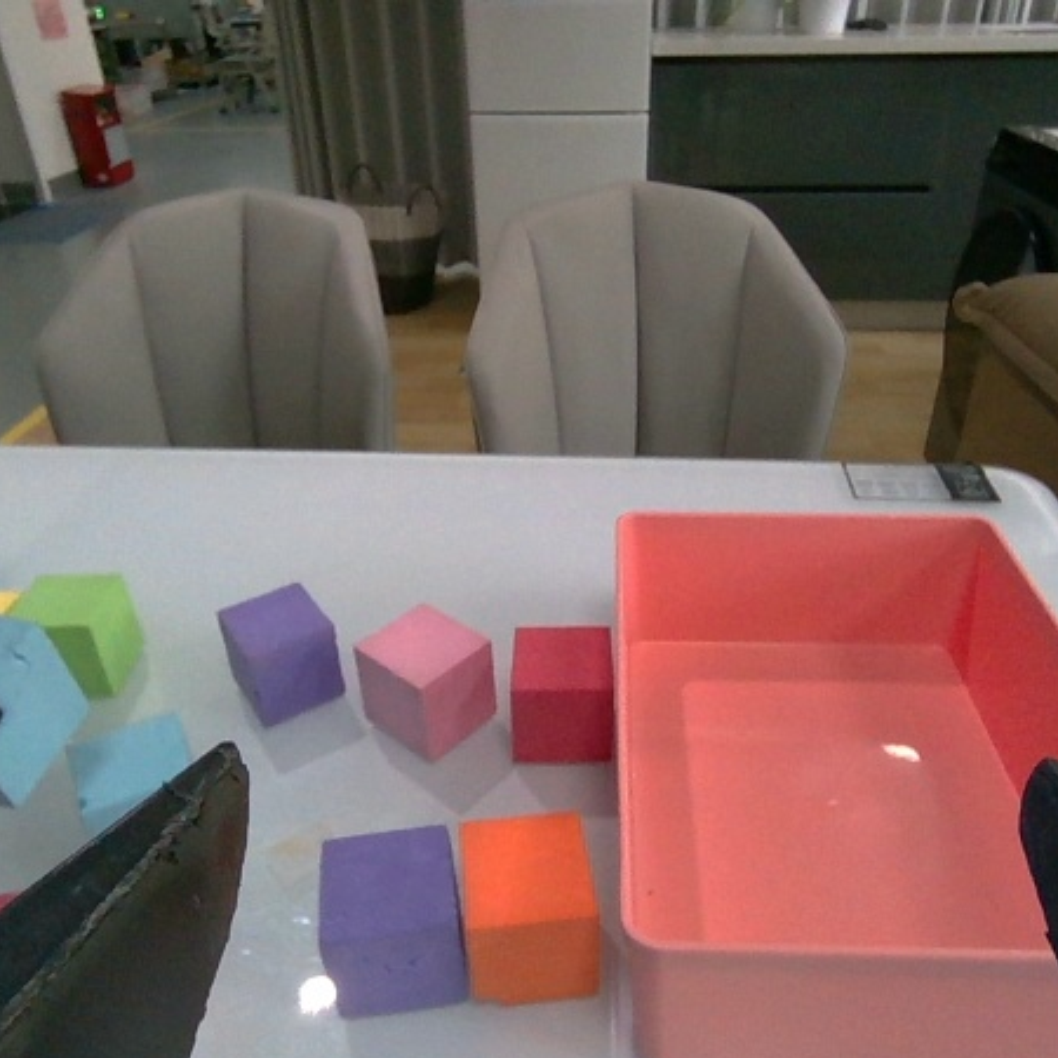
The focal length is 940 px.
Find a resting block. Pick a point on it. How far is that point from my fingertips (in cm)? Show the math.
Where the fingertips would meet: at (631, 785), depth ~ 10.0 cm
Resting block: at (424, 668), depth ~ 55.8 cm
Ahead = object depth - fingertip depth = 55.8 - 10.0 = 45.8 cm
Right of the fingertips ~ -8.7 cm
Down from the fingertips ~ 3.3 cm
Distance = sqrt(ahead**2 + right**2 + down**2) = sqrt(45.8**2 + (-8.7)**2 + 3.3**2) = 46.7 cm
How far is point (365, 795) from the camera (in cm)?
55.9
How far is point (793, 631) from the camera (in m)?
0.663
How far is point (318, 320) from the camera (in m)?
1.145
